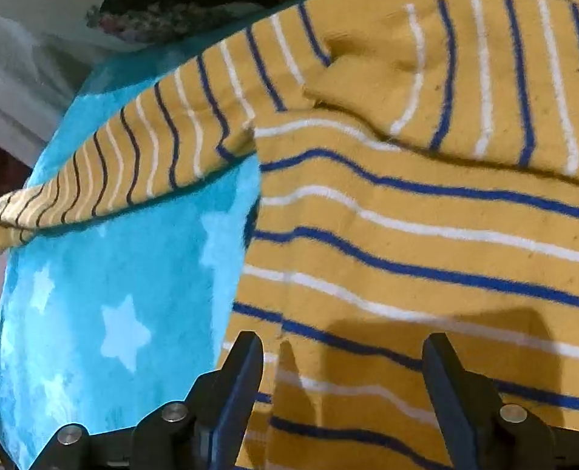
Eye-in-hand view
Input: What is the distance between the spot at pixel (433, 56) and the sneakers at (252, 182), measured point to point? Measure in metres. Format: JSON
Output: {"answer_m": null}
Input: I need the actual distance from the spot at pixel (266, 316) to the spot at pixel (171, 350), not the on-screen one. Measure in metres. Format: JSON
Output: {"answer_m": 0.071}
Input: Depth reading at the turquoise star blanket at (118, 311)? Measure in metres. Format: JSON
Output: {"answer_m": 0.238}
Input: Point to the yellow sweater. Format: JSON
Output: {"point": [528, 218]}
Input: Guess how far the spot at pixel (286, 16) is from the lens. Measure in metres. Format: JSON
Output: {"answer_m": 0.234}
